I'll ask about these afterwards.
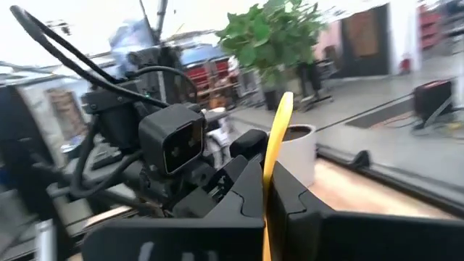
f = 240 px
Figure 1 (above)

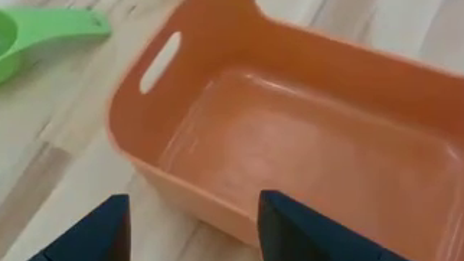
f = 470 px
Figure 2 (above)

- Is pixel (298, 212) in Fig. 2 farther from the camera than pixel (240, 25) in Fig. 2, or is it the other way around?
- Pixel (240, 25) in Fig. 2.
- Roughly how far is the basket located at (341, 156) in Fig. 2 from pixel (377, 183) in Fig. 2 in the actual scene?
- Roughly 0.03 m.
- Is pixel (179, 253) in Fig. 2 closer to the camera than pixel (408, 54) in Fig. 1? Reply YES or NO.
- YES.
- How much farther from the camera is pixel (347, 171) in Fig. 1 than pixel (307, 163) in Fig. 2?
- 0.31 m.
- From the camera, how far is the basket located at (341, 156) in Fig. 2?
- Roughly 0.32 m.
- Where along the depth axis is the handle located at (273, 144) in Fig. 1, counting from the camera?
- Roughly 0.09 m.
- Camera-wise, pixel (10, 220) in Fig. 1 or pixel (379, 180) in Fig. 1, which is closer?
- Pixel (379, 180) in Fig. 1.
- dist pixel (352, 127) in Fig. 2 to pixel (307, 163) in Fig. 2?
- Roughly 0.04 m.
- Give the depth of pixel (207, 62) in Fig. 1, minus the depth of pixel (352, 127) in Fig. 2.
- 4.87 m.
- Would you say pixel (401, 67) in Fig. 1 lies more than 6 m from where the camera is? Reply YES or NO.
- NO.
